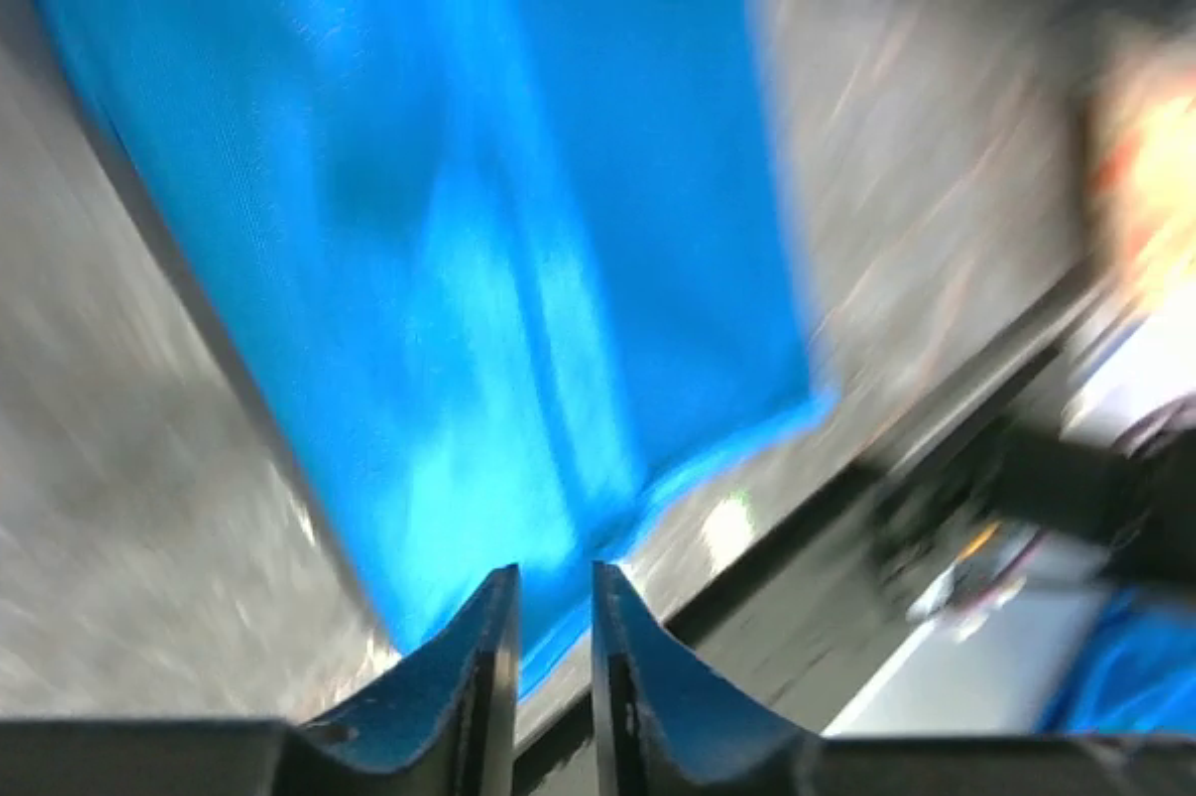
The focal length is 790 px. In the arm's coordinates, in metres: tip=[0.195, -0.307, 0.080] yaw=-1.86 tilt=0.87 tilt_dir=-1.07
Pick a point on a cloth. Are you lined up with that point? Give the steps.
Cloth: pixel (481, 236)
Spot straight below the gripper: (385, 500)
Error right in the image ≈ 0.031 m
Error up in the image ≈ 0.063 m
Image right, in the arm's axes = (cos(yaw), sin(yaw)) = (cos(-1.86), sin(-1.86)) = (-0.285, -0.958)
Image up, in the arm's axes = (-sin(yaw), cos(yaw)) = (0.958, -0.285)
Move = error right × image right + error up × image up = 0.031 × (-0.285, -0.958) + 0.063 × (0.958, -0.285) = (0.052, -0.048) m
Target = tip + move = (0.195, -0.307) + (0.052, -0.048) = (0.247, -0.355) m
Length of the move = √(0.052² + (-0.048)²) = 0.071 m
Lined up (within 0.02 m)? 0.071 ≥ 0.02, so no
